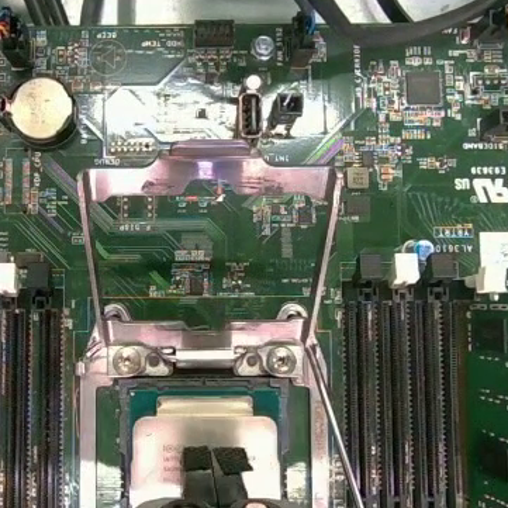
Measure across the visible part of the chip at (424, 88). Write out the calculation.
Physical size ≈ 1.1 cm
Opposite edges: (405, 88), (441, 88)
Size in the image = 441 − 405 = 36 px
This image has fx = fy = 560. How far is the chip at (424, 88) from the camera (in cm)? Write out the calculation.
Depth = focal length × physical size / size in the image = 560 × 1.1 / 36 = 17.1 cm
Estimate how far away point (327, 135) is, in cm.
18.0
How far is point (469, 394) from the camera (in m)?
0.162
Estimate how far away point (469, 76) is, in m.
0.181
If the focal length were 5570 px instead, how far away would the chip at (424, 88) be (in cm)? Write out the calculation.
Depth = focal length × physical size / size in the image = 5570 × 1.1 / 36 = 170.2 cm
